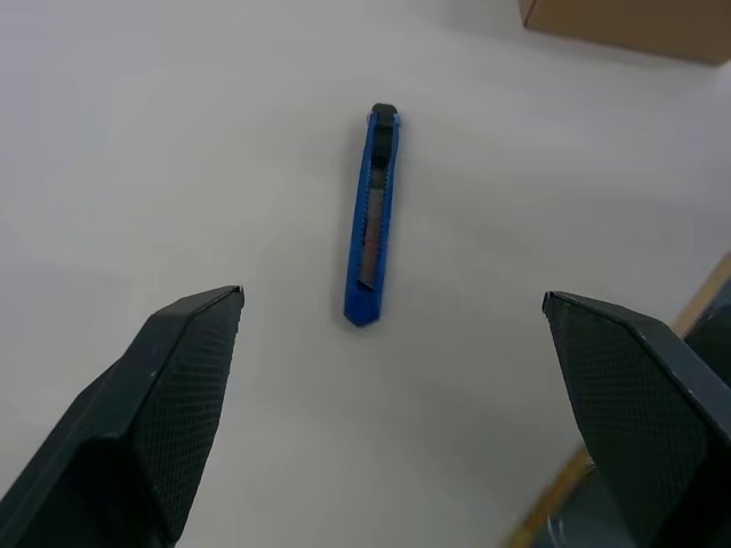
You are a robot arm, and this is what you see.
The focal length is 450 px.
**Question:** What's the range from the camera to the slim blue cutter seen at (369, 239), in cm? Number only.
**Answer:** 17.6

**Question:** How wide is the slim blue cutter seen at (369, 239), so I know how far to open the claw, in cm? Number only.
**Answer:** 1.4

